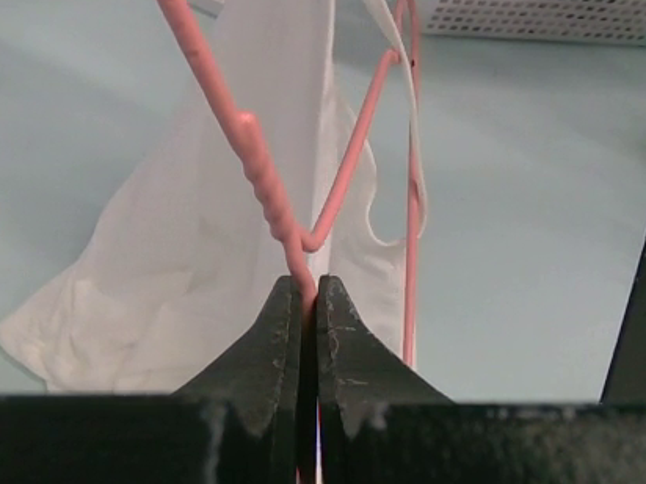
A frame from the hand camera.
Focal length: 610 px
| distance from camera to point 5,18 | 513 mm |
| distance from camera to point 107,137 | 475 mm |
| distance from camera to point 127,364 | 402 mm |
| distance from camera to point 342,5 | 559 mm |
